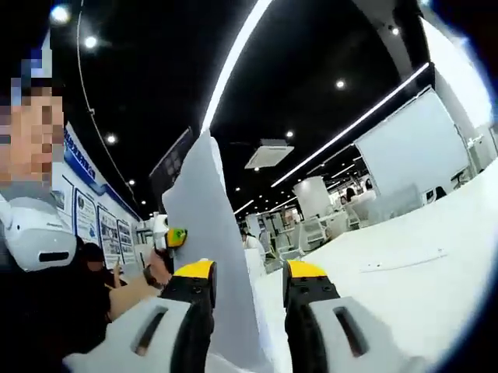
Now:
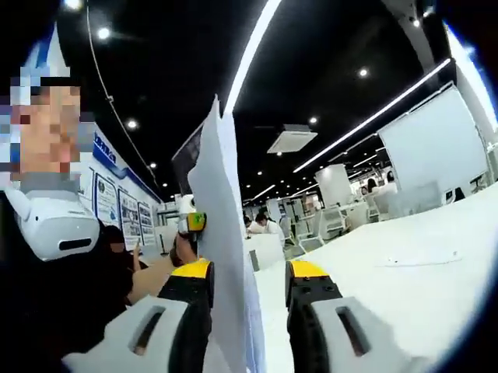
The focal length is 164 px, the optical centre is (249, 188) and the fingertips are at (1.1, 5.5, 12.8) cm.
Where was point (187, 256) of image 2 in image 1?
[162, 272]
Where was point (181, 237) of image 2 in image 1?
[158, 255]
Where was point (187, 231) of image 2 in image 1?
[165, 247]
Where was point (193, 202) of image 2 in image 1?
[166, 222]
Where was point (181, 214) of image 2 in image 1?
[155, 233]
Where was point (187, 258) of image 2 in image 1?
[162, 274]
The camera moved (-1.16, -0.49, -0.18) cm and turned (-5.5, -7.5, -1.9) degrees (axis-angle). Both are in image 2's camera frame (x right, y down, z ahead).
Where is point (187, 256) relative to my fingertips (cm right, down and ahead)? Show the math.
Match in image 1: (162, 272)
Lens distortion: too large to triangulate
Depth by eye ≈ 32.7 cm
Right of the camera ≈ -14.0 cm
Down from the camera ≈ 15.1 cm
From the fingertips = (right, down, depth) − fingertips = (-14.0, 15.1, 32.7) − (1.1, 5.5, 12.8) = (-15.1, 9.6, 19.9) cm
Between the fingers? no
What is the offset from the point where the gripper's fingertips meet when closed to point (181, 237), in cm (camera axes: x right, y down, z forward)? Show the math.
Match in image 1: (158, 255)
Lens distortion: too large to triangulate
Depth by eye ≈ 32.4 cm
Right of the camera ≈ -14.7 cm
Down from the camera ≈ 10.6 cm
From the fingertips = (right, down, depth) − fingertips = (-14.7, 10.6, 32.4) − (1.1, 5.5, 12.8) = (-15.8, 5.1, 19.6) cm
Between the fingers? no
